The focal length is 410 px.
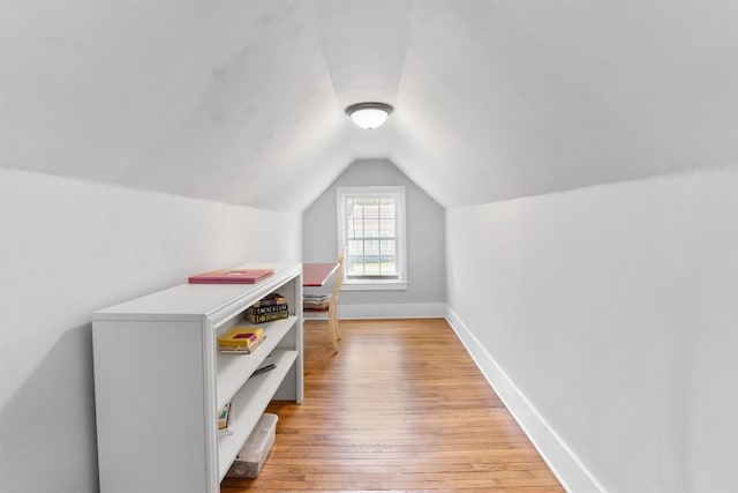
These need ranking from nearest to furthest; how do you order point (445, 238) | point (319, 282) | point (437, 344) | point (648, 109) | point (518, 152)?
point (648, 109) → point (518, 152) → point (319, 282) → point (437, 344) → point (445, 238)

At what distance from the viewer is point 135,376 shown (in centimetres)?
144

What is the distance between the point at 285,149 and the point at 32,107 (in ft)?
6.30

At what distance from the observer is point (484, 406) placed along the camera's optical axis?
2.97 metres

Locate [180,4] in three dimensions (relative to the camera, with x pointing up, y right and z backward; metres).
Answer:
(0.70, -0.54, -1.18)

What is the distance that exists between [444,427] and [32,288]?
2.33m

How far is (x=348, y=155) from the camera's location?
500 centimetres

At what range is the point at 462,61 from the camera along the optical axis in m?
1.81

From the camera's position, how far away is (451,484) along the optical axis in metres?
2.11

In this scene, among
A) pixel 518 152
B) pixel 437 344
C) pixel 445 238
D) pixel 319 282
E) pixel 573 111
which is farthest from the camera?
pixel 445 238

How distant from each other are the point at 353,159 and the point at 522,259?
3307 millimetres

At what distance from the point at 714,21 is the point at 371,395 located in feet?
9.66

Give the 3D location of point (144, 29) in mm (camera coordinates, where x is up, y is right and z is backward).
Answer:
(608, -629, -1151)

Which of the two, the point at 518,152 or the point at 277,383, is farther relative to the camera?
the point at 277,383

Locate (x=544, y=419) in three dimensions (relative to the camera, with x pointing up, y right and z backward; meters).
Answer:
(-0.99, 1.01, -2.36)

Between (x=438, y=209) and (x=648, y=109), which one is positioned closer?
(x=648, y=109)

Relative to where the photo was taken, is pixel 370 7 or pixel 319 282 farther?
pixel 319 282

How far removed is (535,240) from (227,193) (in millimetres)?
2021

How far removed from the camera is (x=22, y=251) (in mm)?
1220

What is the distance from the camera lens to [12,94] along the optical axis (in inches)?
39.3

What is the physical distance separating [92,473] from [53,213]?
948 millimetres

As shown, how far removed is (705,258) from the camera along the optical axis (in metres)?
1.23

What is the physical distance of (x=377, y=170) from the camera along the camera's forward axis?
5.71 meters
